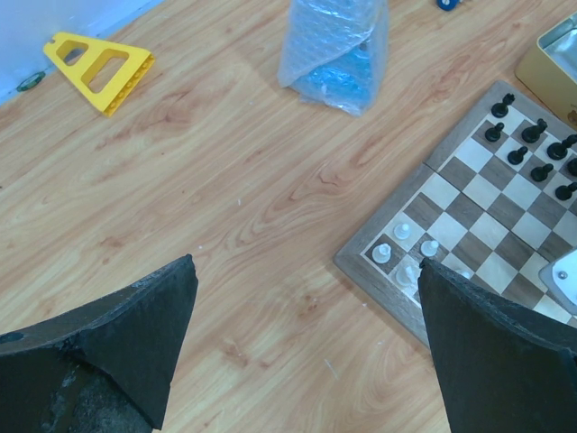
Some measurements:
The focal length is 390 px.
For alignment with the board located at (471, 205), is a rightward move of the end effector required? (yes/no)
yes
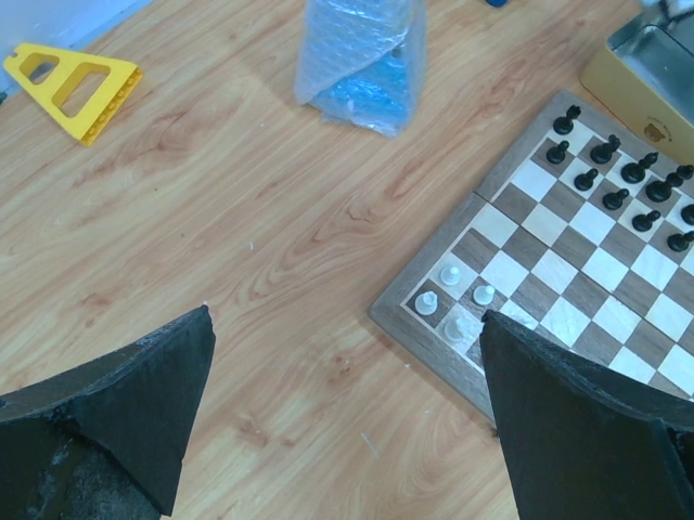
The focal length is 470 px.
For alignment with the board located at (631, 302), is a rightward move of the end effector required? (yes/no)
yes
